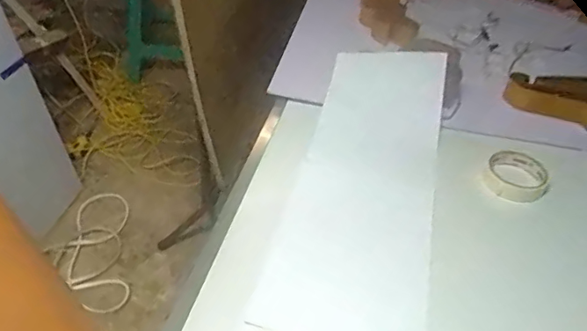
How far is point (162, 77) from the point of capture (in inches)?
85.11

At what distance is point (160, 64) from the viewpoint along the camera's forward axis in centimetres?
217.8

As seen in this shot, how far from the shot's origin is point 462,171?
2.546 ft

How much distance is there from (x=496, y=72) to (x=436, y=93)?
0.381ft

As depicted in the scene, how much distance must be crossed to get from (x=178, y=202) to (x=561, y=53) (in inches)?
48.75

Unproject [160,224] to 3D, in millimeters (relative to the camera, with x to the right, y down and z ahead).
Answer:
(-433, 193, 1701)

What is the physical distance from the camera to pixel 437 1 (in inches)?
50.35

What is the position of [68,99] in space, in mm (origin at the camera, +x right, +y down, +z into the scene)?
(-885, -262, 2063)

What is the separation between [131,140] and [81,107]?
272mm

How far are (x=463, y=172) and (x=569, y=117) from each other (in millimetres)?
272

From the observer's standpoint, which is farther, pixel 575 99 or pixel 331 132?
pixel 331 132

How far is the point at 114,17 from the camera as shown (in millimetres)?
2304

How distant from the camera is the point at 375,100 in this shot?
1203mm

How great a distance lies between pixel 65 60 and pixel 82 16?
60.3 cm

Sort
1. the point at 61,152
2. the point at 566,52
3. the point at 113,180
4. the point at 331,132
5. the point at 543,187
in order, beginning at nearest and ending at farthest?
the point at 543,187 → the point at 566,52 → the point at 331,132 → the point at 61,152 → the point at 113,180

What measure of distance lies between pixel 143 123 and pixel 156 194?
342 millimetres

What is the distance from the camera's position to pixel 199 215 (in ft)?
5.260

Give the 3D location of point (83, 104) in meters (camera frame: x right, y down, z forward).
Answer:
(-0.820, -0.238, 2.039)

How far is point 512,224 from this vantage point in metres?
0.768

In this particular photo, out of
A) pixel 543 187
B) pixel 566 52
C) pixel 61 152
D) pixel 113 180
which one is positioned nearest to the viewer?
pixel 543 187

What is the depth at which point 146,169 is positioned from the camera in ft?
6.244

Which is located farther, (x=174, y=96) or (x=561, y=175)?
(x=174, y=96)

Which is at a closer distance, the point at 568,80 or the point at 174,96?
the point at 568,80
